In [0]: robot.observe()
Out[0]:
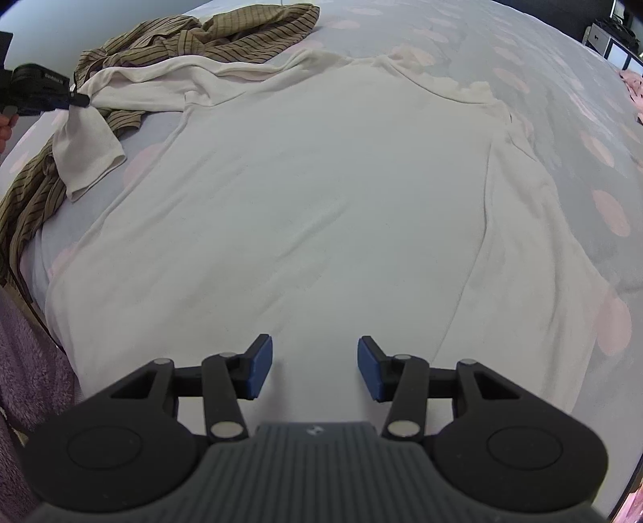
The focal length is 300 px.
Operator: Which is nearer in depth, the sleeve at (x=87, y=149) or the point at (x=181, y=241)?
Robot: The point at (x=181, y=241), by the look of it.
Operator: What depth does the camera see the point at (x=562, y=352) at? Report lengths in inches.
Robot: Close to 6.6 inches.
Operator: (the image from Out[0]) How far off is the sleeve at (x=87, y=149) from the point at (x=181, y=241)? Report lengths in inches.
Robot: I'd say 9.2 inches.
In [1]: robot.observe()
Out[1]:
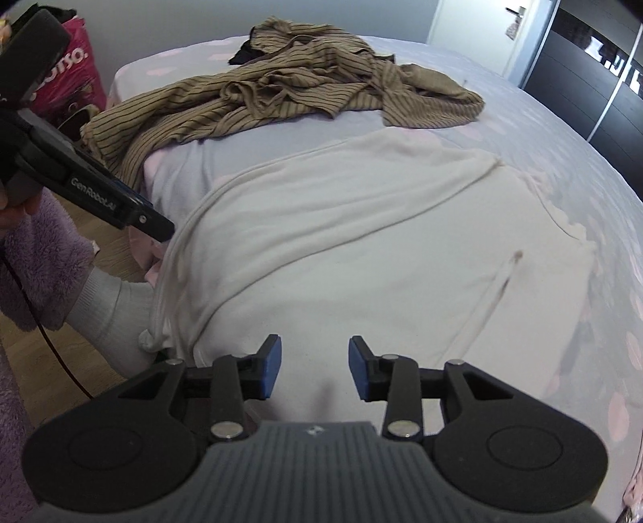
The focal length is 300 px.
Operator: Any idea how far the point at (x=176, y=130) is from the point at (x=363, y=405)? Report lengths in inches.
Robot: They're about 14.5 inches apart.
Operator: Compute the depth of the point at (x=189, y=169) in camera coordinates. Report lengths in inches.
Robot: 12.0 inches or so.
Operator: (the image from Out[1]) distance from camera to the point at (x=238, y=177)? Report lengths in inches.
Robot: Depth: 11.6 inches.
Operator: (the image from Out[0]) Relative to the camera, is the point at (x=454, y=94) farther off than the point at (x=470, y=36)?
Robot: Nope
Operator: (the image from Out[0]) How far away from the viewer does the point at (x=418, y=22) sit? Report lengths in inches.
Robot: Somewhere near 18.3 inches.
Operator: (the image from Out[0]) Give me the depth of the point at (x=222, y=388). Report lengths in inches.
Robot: 3.0 inches from the camera.
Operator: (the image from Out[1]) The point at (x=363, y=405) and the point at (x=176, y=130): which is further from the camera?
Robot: Farther: the point at (x=176, y=130)
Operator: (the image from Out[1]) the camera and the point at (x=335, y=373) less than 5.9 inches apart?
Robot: Nope
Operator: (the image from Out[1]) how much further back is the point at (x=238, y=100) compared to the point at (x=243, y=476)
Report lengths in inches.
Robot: About 12.7 inches.
